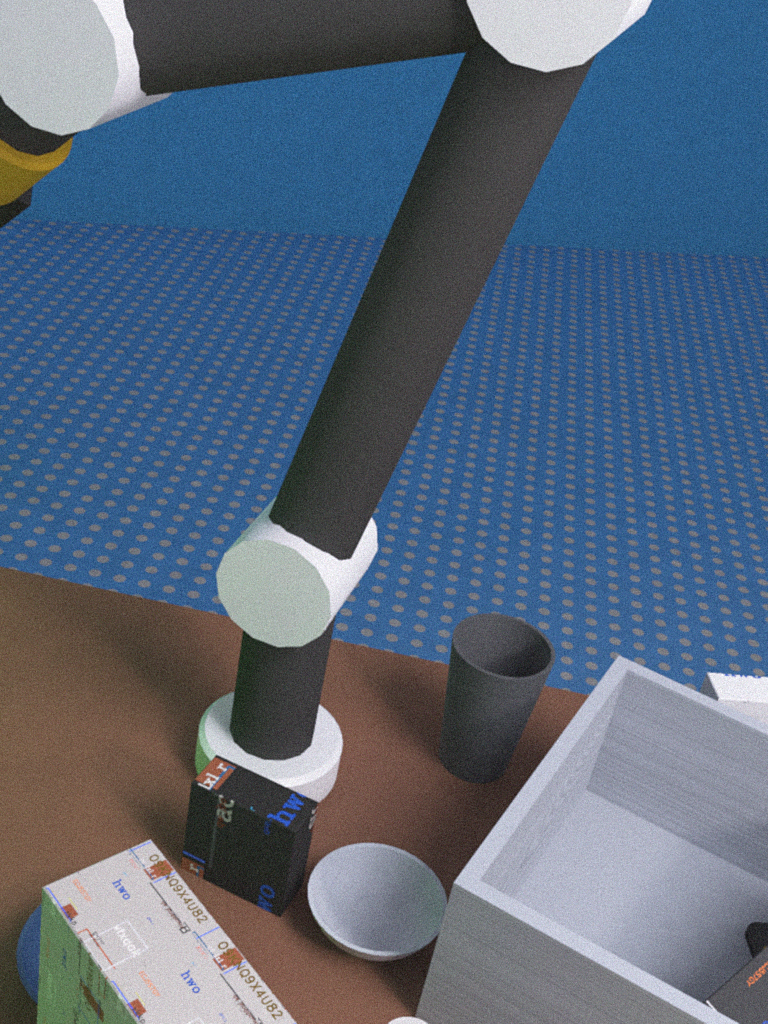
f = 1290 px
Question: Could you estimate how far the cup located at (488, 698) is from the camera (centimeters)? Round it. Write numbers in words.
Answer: Ninety centimetres

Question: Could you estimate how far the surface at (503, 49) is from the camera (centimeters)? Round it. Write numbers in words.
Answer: Sixty centimetres

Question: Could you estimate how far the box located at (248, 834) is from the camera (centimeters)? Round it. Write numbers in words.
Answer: Seventy-nine centimetres

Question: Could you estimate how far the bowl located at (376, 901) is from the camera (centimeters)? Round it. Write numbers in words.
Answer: Eighty-four centimetres

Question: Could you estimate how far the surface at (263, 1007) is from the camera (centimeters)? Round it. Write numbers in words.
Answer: Fifty-three centimetres

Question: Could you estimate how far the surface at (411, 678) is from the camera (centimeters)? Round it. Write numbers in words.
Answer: One hundred four centimetres

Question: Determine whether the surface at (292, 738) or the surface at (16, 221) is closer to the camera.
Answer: The surface at (292, 738)

